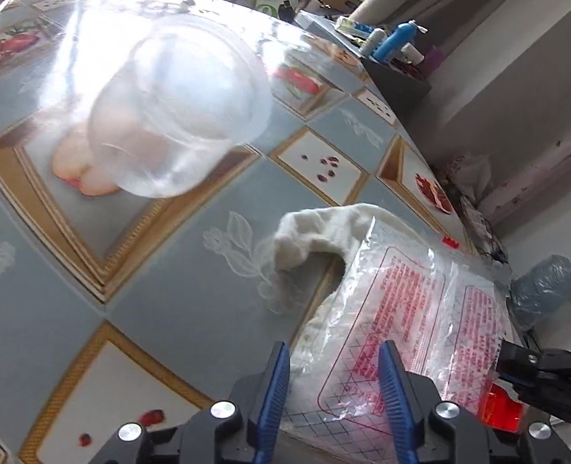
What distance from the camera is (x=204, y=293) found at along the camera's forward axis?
0.430 ft

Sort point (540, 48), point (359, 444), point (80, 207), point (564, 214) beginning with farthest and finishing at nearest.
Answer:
1. point (564, 214)
2. point (540, 48)
3. point (80, 207)
4. point (359, 444)

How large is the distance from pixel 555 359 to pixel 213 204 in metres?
0.208

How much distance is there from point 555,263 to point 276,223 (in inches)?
59.43

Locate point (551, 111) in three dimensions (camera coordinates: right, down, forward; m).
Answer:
(1.388, -0.740, 1.158)

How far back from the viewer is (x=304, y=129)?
0.249m

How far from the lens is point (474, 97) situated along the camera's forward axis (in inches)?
42.44

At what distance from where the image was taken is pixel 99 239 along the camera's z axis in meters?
0.122

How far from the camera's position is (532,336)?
1.212 meters

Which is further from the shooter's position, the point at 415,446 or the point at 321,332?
the point at 321,332

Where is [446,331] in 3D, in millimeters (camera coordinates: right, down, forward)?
(79, 48, 134)

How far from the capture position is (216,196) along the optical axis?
6.54 inches

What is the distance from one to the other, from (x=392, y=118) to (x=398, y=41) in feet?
2.319

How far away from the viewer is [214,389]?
10.8 cm

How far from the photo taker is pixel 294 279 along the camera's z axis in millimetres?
157

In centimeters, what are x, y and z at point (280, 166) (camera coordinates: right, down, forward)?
(-0.4, -4.3, 20.6)

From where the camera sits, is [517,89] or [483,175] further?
[483,175]

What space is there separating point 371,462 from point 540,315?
1.564 metres

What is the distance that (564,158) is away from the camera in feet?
3.290

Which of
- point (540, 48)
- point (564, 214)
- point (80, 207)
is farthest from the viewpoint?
point (564, 214)

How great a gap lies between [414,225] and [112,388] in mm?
239

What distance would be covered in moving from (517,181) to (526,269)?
0.501m
